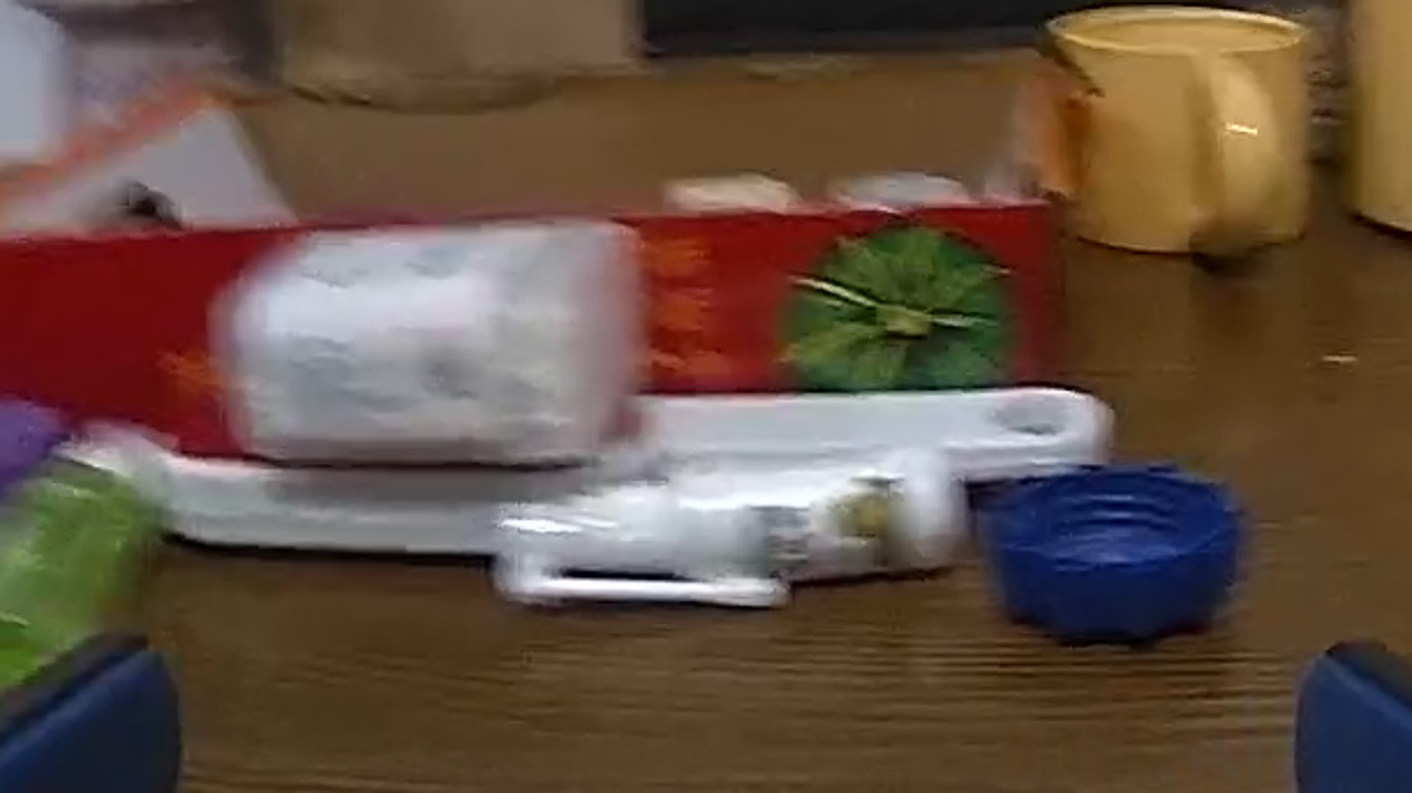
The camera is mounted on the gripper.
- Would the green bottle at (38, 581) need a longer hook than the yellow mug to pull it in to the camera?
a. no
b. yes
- a
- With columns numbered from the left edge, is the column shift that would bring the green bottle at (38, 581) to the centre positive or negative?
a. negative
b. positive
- b
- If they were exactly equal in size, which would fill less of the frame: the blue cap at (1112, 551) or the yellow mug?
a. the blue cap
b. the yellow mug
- b
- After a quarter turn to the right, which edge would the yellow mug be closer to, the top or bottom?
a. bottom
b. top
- a
